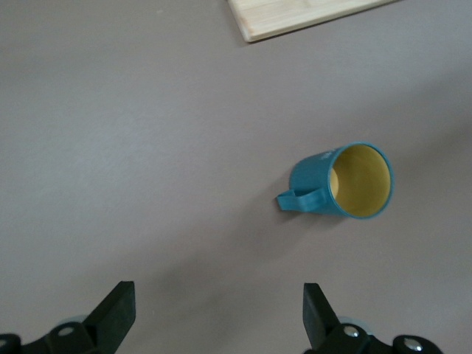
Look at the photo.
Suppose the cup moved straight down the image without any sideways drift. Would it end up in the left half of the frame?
no
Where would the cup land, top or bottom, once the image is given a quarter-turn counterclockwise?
top
